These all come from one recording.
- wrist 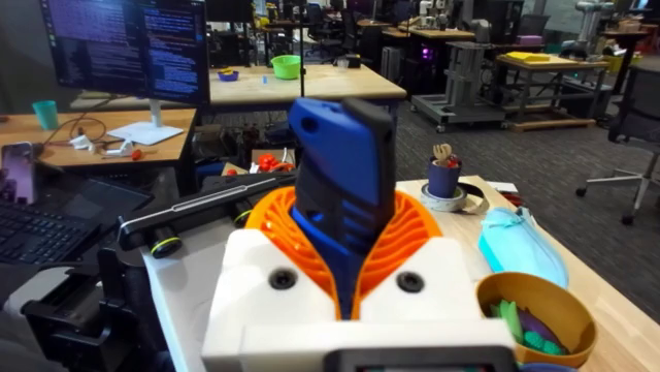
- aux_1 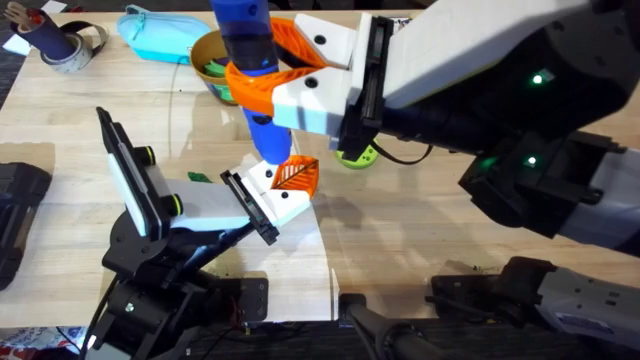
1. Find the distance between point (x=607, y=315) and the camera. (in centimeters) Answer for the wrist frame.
60
